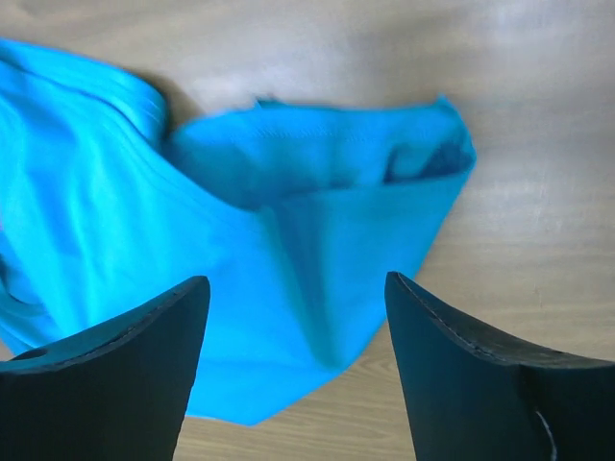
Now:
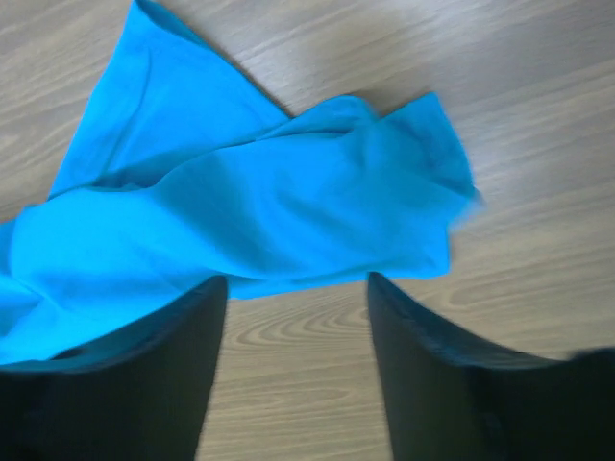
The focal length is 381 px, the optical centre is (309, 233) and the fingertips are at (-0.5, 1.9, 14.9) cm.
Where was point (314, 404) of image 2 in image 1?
[346, 438]
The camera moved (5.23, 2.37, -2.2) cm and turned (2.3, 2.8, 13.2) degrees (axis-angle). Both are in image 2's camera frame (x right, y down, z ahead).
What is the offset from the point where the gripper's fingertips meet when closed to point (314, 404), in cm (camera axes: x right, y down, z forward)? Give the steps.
In image 1: (346, 438)
Lens distortion: small
Without the rotation = (346, 438) rotated by (-2.3, -2.8, -13.2) degrees = (376, 445)
Shift in x = 376 - 314 = 62 px
Pixels from centre = 376 - 309 = 67 px
Depth = (focal length · move right - pixels from centre · move ahead) / shift = (381 · 5.23 - 67 · (-2.2)) / 62 = (1992.63 - (-147.4)) / 62 = 2140.03 / 62 = 34.5 cm
Right of the camera ≈ 0.5 cm
Down from the camera ≈ 15.7 cm
From the fingertips = (right, down, depth) - fingertips = (0.5, 15.7, 34.5) - (-0.5, 1.9, 14.9) = (1.0, 13.8, 19.6) cm
Would closing now pinch that exact spot? no
